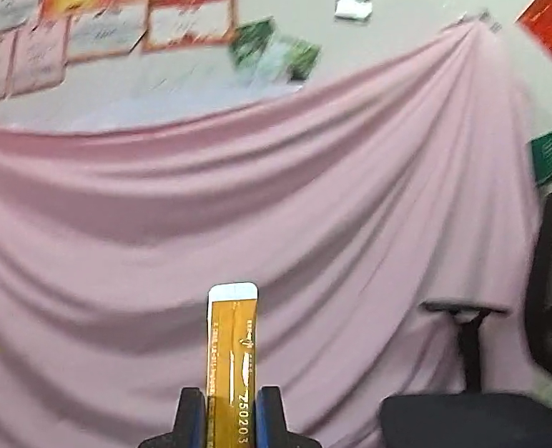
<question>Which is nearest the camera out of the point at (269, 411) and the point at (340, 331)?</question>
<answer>point at (269, 411)</answer>
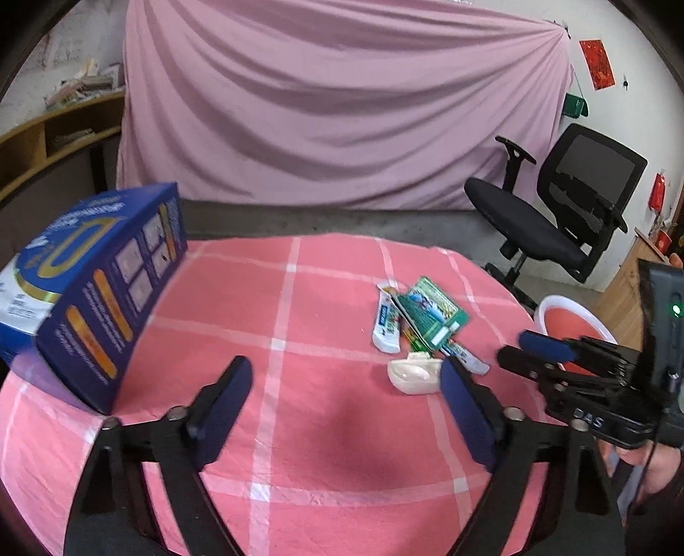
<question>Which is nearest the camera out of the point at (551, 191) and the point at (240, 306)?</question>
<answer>point at (240, 306)</answer>
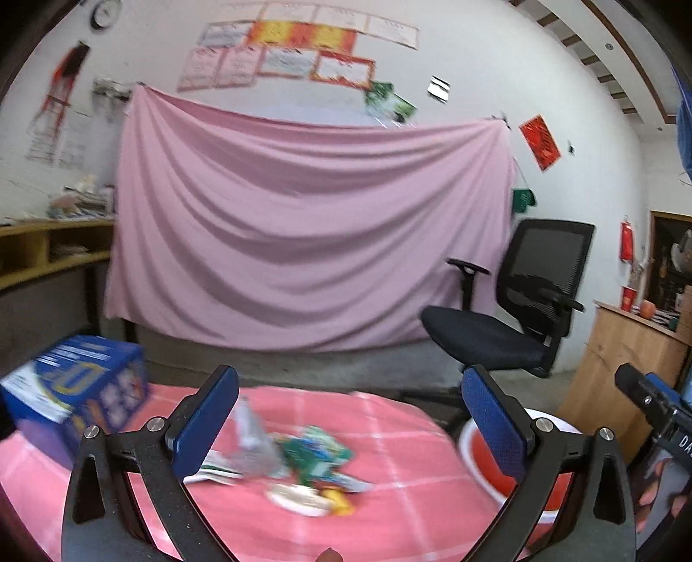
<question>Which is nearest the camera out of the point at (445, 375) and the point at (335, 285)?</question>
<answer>point at (335, 285)</answer>
